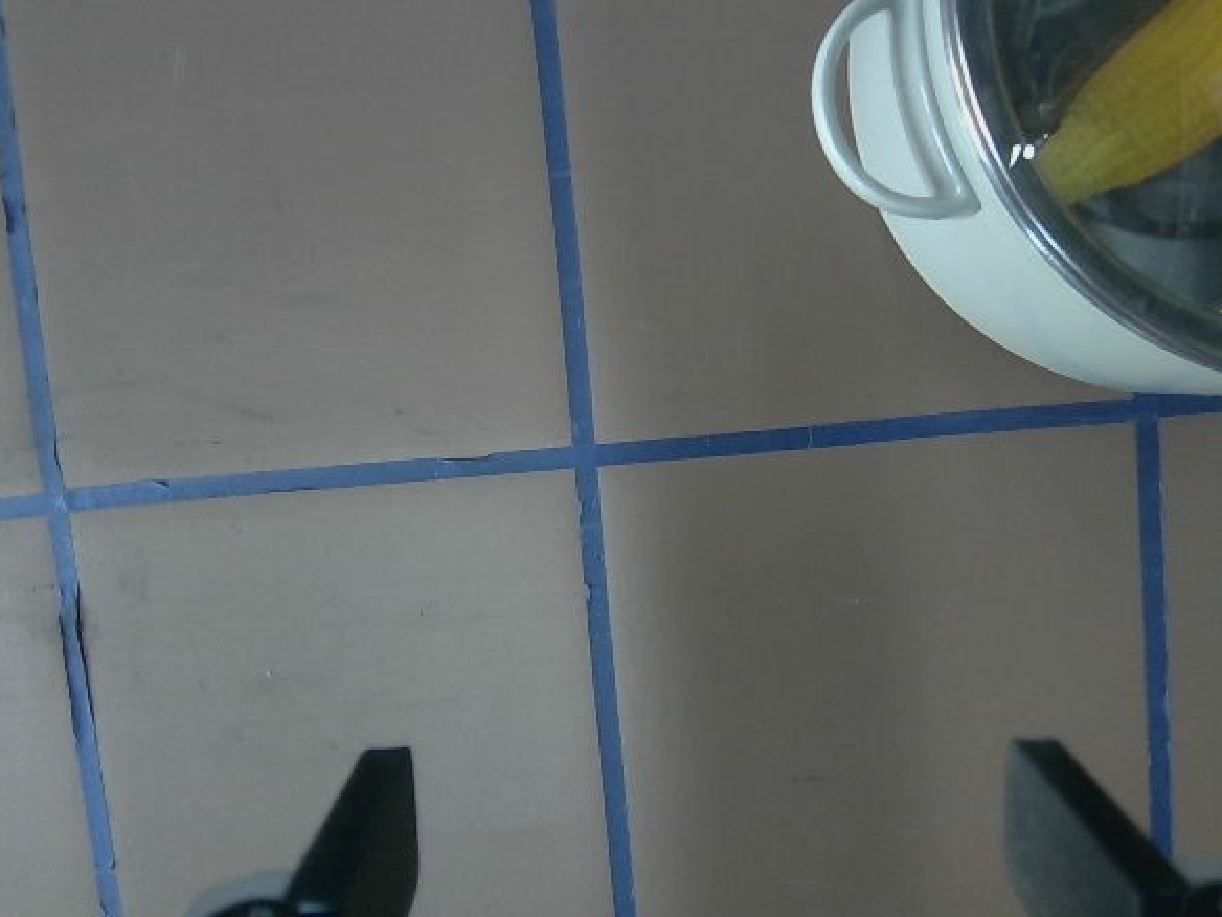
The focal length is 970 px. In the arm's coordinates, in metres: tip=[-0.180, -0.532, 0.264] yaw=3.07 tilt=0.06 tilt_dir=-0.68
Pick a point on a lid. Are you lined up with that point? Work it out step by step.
Lid: pixel (1181, 248)
Where the gripper would land: (687, 508)
Error right in the image ≈ 0.183 m
Error up in the image ≈ 0.106 m
Image right, in the arm's axes = (cos(yaw), sin(yaw)) = (cos(3.07), sin(3.07)) = (-0.997, 0.072)
Image up, in the arm's axes = (-sin(yaw), cos(yaw)) = (-0.072, -0.997)
Move = error right × image right + error up × image up = 0.183 × (-0.997, 0.072) + 0.106 × (-0.072, -0.997) = (-0.190, -0.093) m
Target = tip + move = (-0.180, -0.532) + (-0.190, -0.093) = (-0.370, -0.625) m
Distance to move = √((-0.190)² + (-0.093)²) = 0.212 m
Lined up (within 0.02 m)? 0.212 ≥ 0.02, so no
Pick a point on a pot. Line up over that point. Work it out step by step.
Pot: pixel (1149, 287)
Where the gripper would land: (687, 508)
Error right in the image ≈ 0.133 m
Error up in the image ≈ 0.087 m
Image right, in the arm's axes = (cos(yaw), sin(yaw)) = (cos(3.07), sin(3.07)) = (-0.997, 0.072)
Image up, in the arm's axes = (-sin(yaw), cos(yaw)) = (-0.072, -0.997)
Move = error right × image right + error up × image up = 0.133 × (-0.997, 0.072) + 0.087 × (-0.072, -0.997) = (-0.139, -0.077) m
Target = tip + move = (-0.180, -0.532) + (-0.139, -0.077) = (-0.319, -0.609) m
Distance to move = √((-0.139)² + (-0.077)²) = 0.159 m
Lined up already (within 0.02 m)? 0.159 ≥ 0.02, so no
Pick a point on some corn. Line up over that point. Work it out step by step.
Corn: pixel (1204, 63)
Where the gripper would land: (687, 508)
Error right in the image ≈ 0.171 m
Error up in the image ≈ 0.164 m
Image right, in the arm's axes = (cos(yaw), sin(yaw)) = (cos(3.07), sin(3.07)) = (-0.997, 0.072)
Image up, in the arm's axes = (-sin(yaw), cos(yaw)) = (-0.072, -0.997)
Move = error right × image right + error up × image up = 0.171 × (-0.997, 0.072) + 0.164 × (-0.072, -0.997) = (-0.182, -0.151) m
Target = tip + move = (-0.180, -0.532) + (-0.182, -0.151) = (-0.362, -0.683) m
Distance to move = √((-0.182)² + (-0.151)²) = 0.236 m
Lined up already (within 0.02 m)? 0.236 ≥ 0.02, so no
